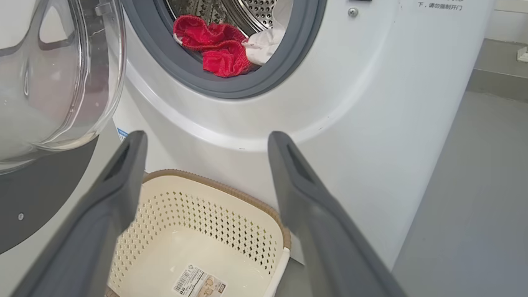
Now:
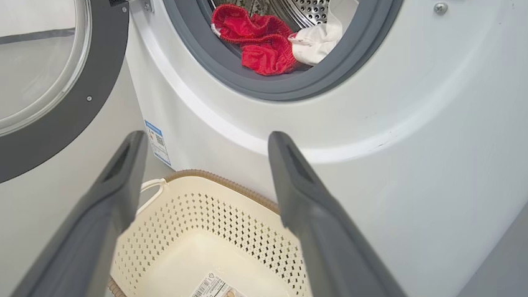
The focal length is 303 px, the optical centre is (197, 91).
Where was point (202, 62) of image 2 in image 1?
[167, 69]
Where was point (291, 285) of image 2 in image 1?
[264, 266]
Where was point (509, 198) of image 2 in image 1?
[420, 161]
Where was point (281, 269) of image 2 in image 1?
[254, 253]
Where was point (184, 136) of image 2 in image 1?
[156, 139]
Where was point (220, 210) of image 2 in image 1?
[195, 205]
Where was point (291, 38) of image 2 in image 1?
[244, 43]
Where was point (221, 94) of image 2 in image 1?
[186, 97]
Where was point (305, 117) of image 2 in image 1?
[259, 111]
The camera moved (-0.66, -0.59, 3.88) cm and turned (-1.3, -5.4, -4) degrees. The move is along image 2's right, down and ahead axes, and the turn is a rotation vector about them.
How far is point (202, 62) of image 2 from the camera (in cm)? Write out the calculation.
Match in image 1: (167, 69)
Lens distortion: small
Without the rotation = (167, 69) rotated by (1.3, 5.4, 4) degrees = (197, 61)
Disparity in x = 197 - 202 = -5 px, too small to triangulate
Depth ≈ 43.7 cm
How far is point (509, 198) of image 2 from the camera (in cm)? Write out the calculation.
Match in image 1: (420, 161)
Lens distortion: too large to triangulate
Depth ≈ 20.8 cm
